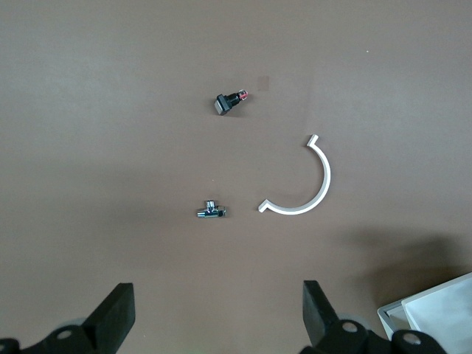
<question>Where along the depth axis is the small metal fitting near (210, 212), counting from the camera?
[a] 33cm [b] 10cm [c] 18cm [d] 60cm</question>
<answer>d</answer>
<question>What's the forward offset of the white curved strip from the fingertips along the tool axis?
[a] 5cm [b] 44cm [c] 21cm [d] 10cm</question>
<answer>b</answer>
<question>distance left right from fingers to the white curved strip?
[a] left by 7cm [b] right by 7cm</question>
<answer>b</answer>
<question>Check whether the end effector's approach axis comes within 4.5cm of the small metal fitting near (210, 212).
[a] No [b] Yes</question>
<answer>a</answer>
